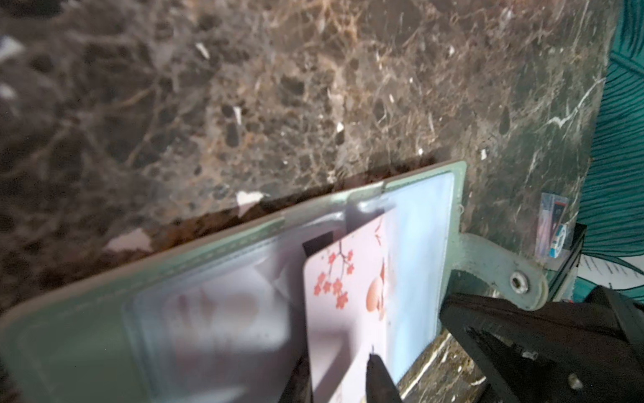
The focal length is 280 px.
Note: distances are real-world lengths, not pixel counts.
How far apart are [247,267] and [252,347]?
0.024m

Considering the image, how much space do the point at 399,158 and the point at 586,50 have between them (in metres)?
0.282

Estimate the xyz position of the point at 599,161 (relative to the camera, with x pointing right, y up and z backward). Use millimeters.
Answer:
(432, 58, -417)

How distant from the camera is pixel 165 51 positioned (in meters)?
0.064

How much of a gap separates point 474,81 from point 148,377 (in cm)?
17.3

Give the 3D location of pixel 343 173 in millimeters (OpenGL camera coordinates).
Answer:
(8, 9, -101)

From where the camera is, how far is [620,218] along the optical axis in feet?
1.368

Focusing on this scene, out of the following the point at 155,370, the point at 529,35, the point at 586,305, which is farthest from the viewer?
the point at 529,35

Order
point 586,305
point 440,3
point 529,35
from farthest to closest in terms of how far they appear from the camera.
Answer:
point 529,35
point 586,305
point 440,3

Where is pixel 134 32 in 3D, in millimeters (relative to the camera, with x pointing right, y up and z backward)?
(-38, 32, -60)

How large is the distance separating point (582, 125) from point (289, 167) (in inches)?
14.92

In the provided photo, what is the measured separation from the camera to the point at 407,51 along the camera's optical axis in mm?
109

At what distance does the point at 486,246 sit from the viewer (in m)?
0.141

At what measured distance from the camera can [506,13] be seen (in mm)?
150

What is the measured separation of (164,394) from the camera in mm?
70

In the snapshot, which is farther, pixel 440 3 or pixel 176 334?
pixel 440 3

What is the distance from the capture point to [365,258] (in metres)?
0.103

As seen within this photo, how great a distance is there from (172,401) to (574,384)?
0.539 feet

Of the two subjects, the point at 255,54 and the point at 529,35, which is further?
the point at 529,35

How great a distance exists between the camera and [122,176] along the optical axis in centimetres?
6.3

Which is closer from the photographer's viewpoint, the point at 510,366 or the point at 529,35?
the point at 510,366

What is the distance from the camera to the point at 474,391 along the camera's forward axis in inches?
9.99

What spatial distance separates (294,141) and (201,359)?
0.061 m
